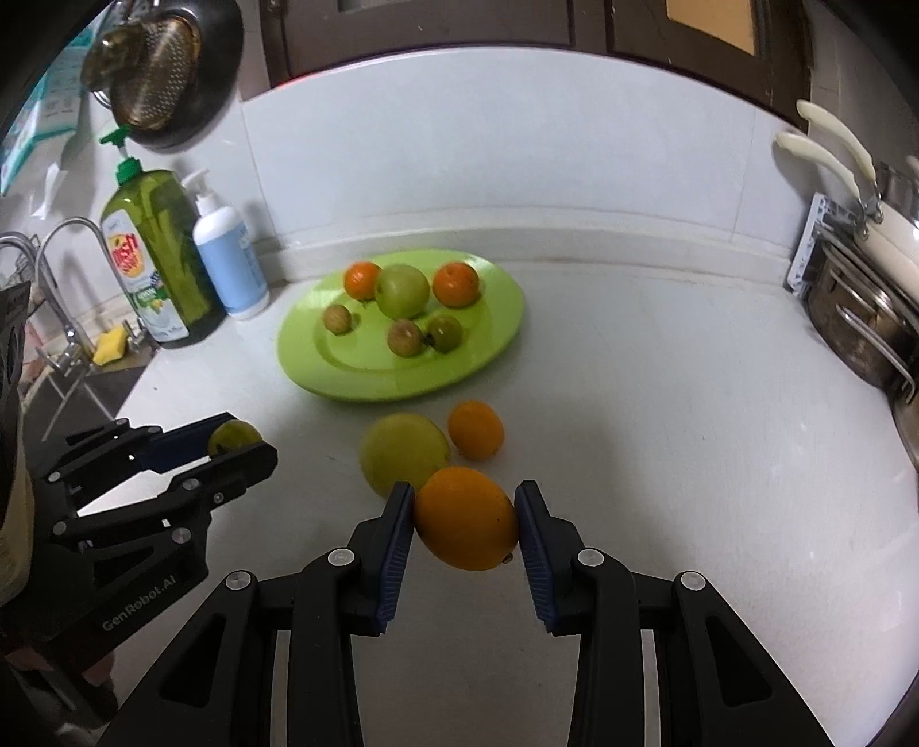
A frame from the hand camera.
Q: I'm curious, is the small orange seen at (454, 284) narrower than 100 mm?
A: yes
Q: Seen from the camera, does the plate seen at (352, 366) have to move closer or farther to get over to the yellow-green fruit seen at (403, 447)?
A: closer
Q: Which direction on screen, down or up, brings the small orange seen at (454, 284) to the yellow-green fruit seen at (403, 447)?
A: down
